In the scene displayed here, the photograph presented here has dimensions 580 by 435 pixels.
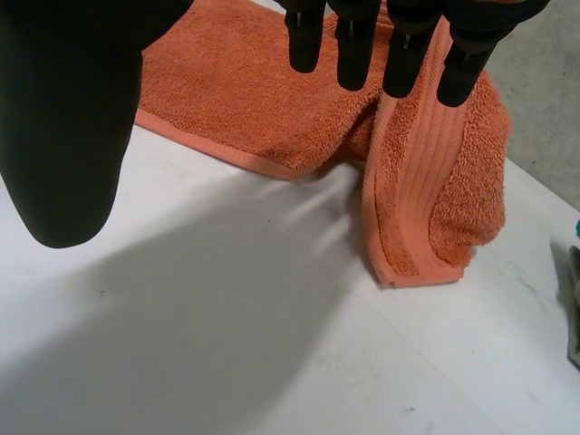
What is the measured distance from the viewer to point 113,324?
0.128 meters

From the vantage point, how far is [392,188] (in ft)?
0.758

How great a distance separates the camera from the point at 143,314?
0.135 metres

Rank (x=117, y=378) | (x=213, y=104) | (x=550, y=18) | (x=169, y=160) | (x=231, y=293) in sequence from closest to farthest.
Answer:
(x=117, y=378), (x=231, y=293), (x=169, y=160), (x=213, y=104), (x=550, y=18)

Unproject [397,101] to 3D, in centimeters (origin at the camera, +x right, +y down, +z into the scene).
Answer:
(7.0, -7.2, 22.7)

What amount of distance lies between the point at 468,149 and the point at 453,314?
104 mm

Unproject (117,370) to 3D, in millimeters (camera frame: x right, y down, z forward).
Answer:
(-57, 52, 119)

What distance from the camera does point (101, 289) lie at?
0.443 ft

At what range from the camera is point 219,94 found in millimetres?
250

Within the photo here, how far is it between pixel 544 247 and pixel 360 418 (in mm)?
329

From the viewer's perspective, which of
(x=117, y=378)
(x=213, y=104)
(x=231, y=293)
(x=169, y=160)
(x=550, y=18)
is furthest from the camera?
(x=550, y=18)

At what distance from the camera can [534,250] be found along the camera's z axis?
1.136ft

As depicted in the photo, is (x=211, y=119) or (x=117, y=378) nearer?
(x=117, y=378)

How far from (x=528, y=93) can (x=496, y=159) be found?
17.44 inches

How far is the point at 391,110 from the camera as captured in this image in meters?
0.227

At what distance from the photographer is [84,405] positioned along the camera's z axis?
10.9cm

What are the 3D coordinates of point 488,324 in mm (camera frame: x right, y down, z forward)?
(128, 70, 225)

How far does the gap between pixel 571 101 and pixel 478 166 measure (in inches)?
17.82

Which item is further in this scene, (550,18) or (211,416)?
(550,18)

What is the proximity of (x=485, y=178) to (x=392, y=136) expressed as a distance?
66 millimetres

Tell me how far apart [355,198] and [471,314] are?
10.5 cm

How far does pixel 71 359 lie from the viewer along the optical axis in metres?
0.116
